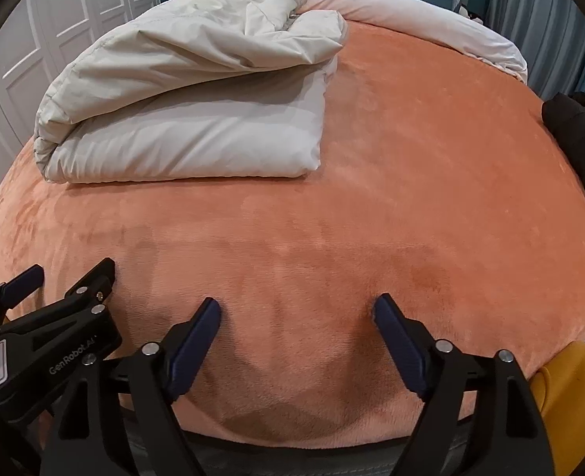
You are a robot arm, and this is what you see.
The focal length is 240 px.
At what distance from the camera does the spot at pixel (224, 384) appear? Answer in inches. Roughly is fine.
4 in
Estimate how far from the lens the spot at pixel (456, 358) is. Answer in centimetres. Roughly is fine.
6 cm
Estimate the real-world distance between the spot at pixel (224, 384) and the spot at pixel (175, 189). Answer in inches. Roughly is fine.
5 in
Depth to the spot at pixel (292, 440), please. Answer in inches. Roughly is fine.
3 in
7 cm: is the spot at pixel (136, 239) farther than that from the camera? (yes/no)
yes
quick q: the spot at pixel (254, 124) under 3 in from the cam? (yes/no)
no
